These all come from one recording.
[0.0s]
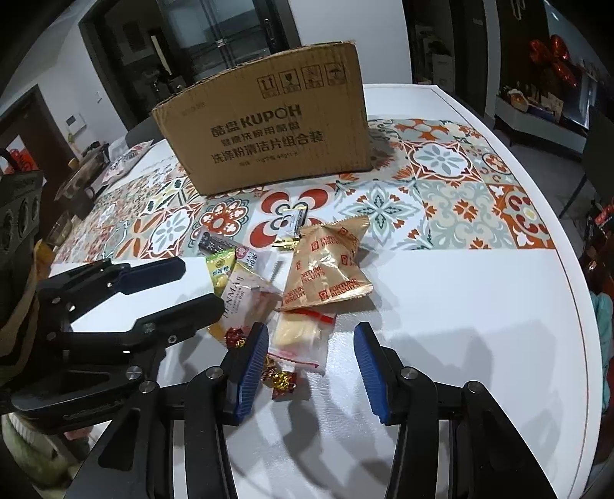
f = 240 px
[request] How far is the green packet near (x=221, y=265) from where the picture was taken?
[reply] 20.0 centimeters
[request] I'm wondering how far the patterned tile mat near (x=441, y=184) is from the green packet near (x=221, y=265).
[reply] 24.3 centimeters
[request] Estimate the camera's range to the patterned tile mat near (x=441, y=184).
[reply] 22.3 centimeters
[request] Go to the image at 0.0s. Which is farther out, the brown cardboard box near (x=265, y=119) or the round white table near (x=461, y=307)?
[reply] The brown cardboard box
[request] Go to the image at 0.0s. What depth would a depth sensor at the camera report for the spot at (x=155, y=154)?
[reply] 58.8 centimeters
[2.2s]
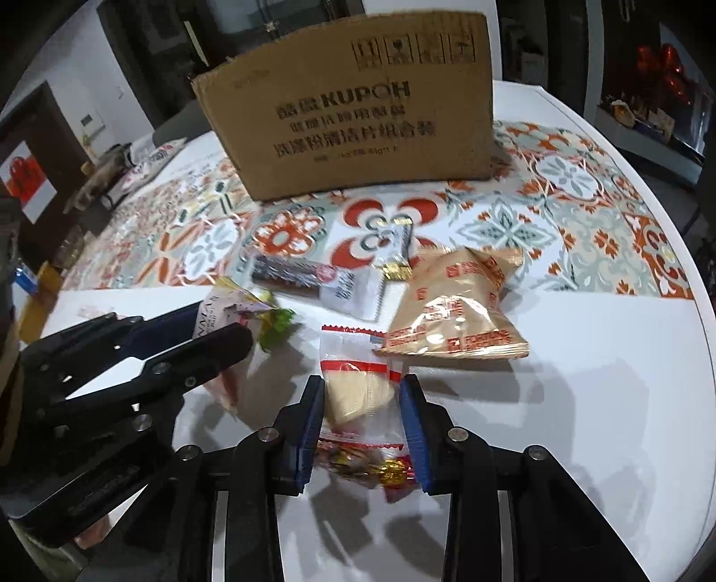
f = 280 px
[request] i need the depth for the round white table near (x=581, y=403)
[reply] 10.9 centimeters
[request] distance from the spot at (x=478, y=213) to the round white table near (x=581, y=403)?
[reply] 15.4 centimeters
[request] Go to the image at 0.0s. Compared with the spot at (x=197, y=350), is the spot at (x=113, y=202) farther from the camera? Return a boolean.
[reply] True
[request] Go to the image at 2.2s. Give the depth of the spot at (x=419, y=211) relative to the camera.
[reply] 20.5 centimeters
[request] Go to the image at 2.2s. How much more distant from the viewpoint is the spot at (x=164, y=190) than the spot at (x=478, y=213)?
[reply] 23.5 centimeters
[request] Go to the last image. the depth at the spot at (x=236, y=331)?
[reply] 11.3 centimeters
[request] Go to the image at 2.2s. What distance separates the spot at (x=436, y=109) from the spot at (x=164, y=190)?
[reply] 54.7 centimeters
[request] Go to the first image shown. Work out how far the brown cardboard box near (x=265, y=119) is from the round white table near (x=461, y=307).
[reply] 24.7 centimeters
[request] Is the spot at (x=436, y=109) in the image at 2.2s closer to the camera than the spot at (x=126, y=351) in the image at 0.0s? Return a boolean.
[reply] False
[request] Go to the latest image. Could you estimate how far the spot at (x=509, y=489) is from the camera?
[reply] 6.3 centimeters
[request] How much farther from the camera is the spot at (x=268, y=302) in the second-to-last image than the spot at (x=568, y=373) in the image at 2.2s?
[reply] 5.4 centimeters
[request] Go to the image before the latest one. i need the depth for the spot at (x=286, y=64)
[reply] 15.5 centimeters
